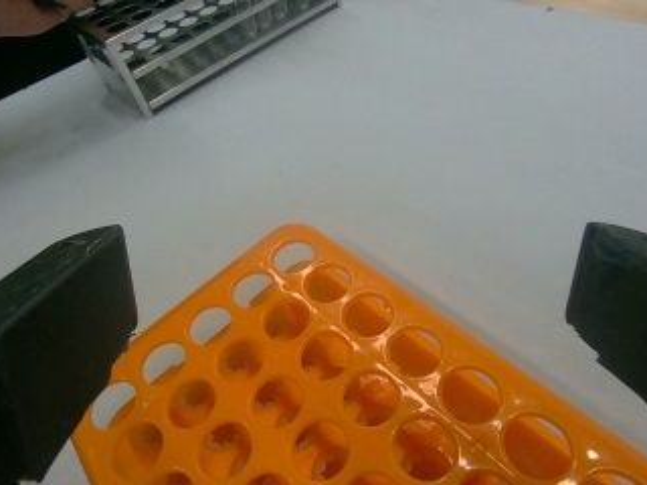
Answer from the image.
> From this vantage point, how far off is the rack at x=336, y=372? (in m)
Approx. 0.159 meters
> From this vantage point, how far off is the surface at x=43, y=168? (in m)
Approx. 0.372 meters
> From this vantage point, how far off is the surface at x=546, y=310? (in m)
Approx. 0.203 meters
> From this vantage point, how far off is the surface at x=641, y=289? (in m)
Approx. 0.071 meters
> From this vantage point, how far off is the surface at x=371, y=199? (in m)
Approx. 0.272 meters
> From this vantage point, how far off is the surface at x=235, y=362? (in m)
Approx. 0.167 meters
